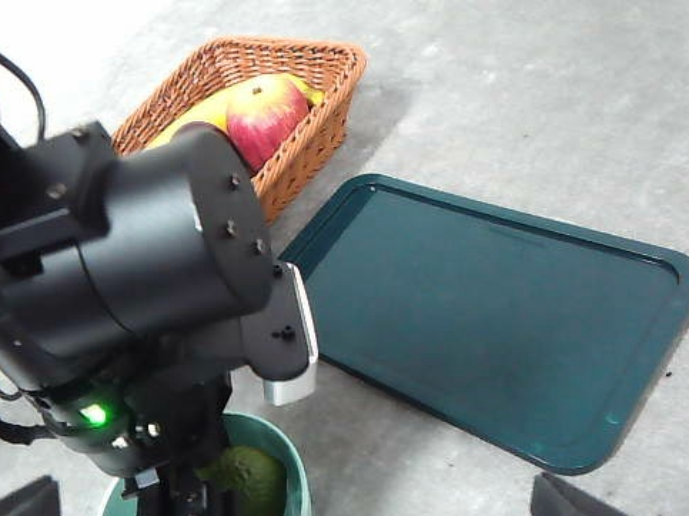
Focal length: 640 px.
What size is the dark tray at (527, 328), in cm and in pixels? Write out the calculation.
Real size: about 26.6 cm
Edges: (316, 218), (651, 379)
Size in the image = sqrt((651 - 316)^2 + (379 - 218)^2) = 372 px
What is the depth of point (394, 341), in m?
0.425
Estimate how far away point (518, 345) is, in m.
0.394
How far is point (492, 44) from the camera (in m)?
0.591
